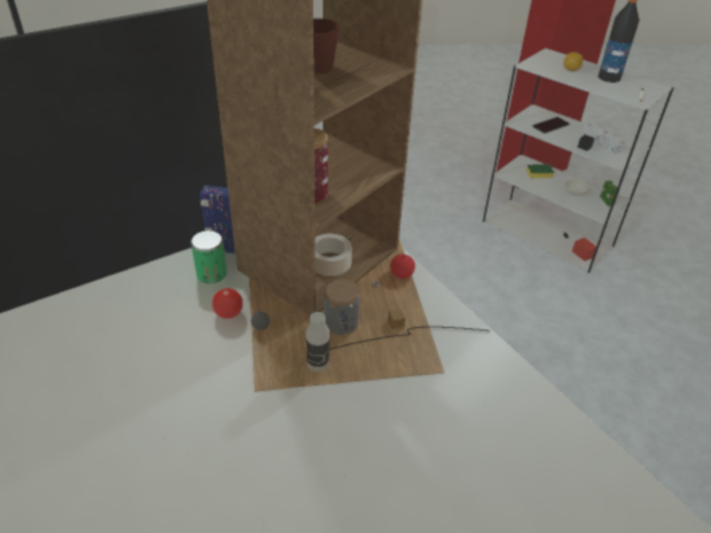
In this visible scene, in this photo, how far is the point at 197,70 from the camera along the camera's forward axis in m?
1.72

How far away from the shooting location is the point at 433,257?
2928mm

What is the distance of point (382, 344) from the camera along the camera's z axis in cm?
142.3

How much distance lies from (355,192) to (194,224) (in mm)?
769

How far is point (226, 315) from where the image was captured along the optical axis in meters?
1.44

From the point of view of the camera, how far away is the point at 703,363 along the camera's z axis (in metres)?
2.50

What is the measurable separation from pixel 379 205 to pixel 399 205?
0.216 feet

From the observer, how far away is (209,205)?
155.7 centimetres

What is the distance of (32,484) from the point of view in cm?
114.2

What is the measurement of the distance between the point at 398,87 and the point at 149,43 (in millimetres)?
666

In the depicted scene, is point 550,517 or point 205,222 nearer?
point 550,517

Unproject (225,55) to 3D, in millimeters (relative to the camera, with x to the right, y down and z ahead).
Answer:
(-245, -398, 1215)

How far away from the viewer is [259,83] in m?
1.19

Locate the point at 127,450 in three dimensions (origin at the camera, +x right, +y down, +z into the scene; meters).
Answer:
(-0.426, 0.344, 1.201)

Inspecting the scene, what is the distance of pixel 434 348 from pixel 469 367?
8.5cm

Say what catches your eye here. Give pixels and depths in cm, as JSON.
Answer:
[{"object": "bottle", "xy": [318, 343], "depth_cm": 130.1}, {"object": "can", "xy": [209, 257], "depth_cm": 150.0}, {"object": "jar", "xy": [342, 307], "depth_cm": 138.2}]

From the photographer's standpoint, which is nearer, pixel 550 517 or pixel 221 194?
pixel 550 517
